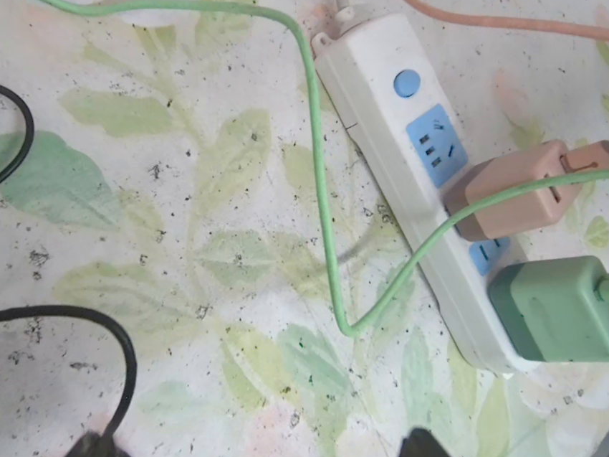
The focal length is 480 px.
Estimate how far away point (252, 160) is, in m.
0.229
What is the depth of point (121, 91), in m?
0.205
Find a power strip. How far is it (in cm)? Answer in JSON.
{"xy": [372, 66], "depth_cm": 24.6}
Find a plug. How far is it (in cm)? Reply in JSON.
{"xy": [559, 320], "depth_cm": 22.0}
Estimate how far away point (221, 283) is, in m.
0.208
